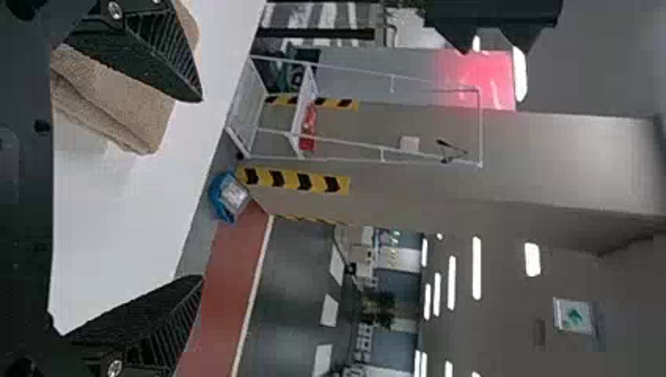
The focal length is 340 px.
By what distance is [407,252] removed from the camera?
1448.7cm

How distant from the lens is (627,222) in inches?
79.11

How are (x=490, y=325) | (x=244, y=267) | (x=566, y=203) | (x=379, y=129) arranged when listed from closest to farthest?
(x=566, y=203), (x=379, y=129), (x=244, y=267), (x=490, y=325)

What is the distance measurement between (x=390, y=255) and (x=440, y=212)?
12.619m

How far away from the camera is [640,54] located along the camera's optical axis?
2.433 meters

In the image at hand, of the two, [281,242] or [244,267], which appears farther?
[281,242]

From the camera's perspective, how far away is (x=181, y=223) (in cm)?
49.8

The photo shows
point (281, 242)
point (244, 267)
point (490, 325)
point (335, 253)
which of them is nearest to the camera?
point (244, 267)

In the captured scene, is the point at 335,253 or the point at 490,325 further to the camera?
the point at 335,253

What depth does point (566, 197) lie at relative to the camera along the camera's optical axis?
1.997 m

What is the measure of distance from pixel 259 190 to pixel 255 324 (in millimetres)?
1421

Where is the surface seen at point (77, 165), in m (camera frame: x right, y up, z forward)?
(-0.255, 0.021, 0.330)

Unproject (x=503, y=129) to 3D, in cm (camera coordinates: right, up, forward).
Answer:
(108.7, 37.8, 223.2)

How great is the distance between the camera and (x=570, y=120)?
2.207 metres

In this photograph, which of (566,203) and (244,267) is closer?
(566,203)

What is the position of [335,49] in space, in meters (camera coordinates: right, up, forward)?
(-0.022, 1.089, 2.691)

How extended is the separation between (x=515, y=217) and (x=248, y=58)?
6.699ft

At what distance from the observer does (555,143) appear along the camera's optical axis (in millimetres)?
2149

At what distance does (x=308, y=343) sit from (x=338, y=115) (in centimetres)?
423.5

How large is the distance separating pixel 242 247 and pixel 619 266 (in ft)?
9.054

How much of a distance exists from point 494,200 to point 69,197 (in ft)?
6.906

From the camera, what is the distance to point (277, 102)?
254.6 centimetres

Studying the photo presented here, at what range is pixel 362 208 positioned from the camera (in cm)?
249.5
